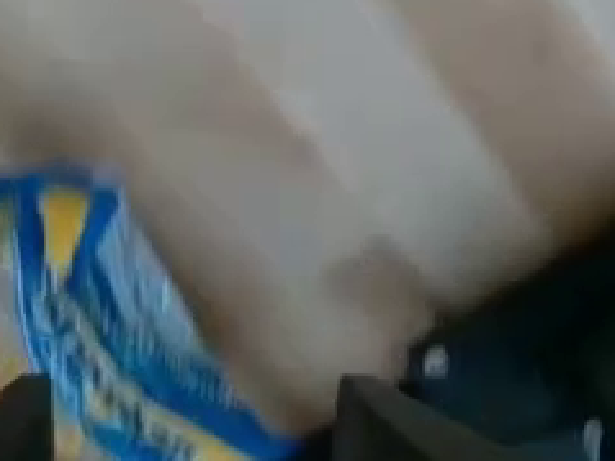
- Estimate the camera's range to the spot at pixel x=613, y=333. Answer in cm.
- Looks like 29.6 cm.
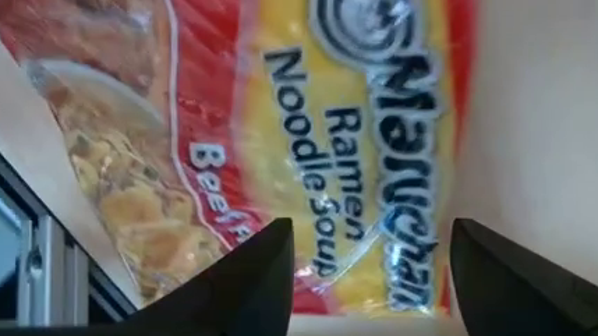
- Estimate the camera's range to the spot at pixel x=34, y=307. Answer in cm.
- Looks like 20.5 cm.
